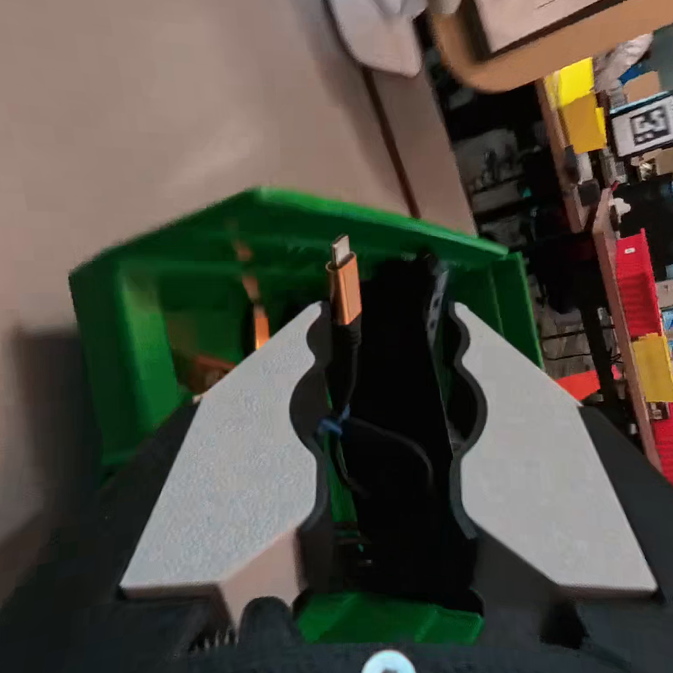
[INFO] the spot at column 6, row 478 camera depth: 0.169m
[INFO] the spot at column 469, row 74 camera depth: 0.349m
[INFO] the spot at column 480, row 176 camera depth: 2.734m
